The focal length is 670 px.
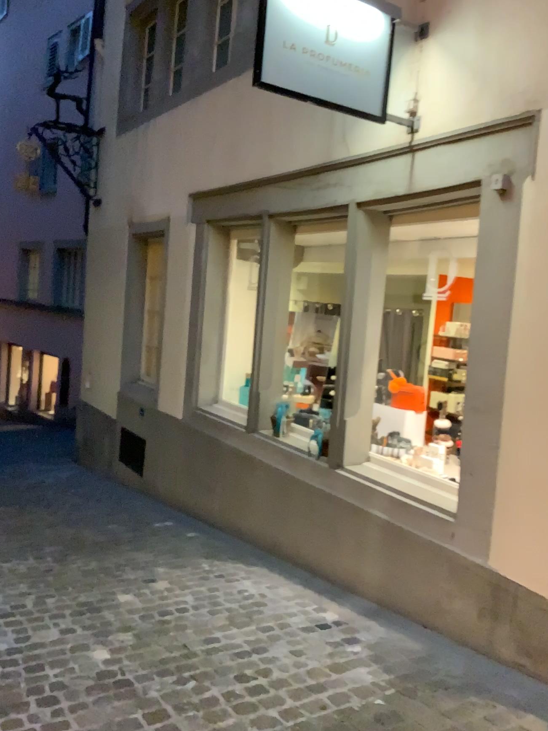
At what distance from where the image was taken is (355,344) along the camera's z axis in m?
4.22

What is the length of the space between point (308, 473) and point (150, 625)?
1.50 meters

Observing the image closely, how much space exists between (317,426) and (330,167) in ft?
5.59

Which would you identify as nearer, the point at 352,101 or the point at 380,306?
the point at 352,101

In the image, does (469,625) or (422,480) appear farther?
(422,480)

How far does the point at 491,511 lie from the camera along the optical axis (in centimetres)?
317

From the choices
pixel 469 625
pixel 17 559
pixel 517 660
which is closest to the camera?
pixel 517 660

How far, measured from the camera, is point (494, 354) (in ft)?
10.4

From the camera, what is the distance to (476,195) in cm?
337

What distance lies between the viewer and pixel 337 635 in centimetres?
334

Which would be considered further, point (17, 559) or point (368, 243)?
point (17, 559)

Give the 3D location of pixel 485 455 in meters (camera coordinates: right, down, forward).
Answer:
(1.01, 0.43, 3.22)

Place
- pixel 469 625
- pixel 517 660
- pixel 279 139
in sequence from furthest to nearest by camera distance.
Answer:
pixel 279 139 → pixel 469 625 → pixel 517 660

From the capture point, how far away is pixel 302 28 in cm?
318

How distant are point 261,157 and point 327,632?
3252mm

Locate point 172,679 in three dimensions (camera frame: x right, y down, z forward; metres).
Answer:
(-0.42, 1.31, 2.87)

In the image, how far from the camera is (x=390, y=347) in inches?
170

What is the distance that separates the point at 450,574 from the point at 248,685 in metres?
1.16

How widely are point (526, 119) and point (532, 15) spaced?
18.4 inches

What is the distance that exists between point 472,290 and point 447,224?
0.61 metres

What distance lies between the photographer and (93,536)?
501 cm

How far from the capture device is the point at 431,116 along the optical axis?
3526 millimetres

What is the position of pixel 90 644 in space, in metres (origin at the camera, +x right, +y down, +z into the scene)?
(-0.85, 1.29, 3.19)
